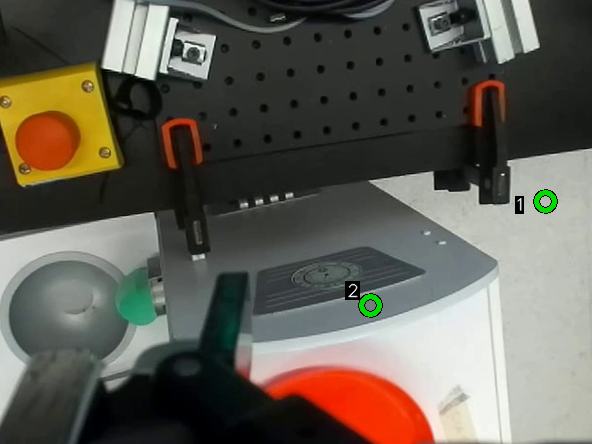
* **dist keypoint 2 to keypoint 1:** 1081 mm.
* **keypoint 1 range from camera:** 1446 mm.
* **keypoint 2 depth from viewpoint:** 484 mm.
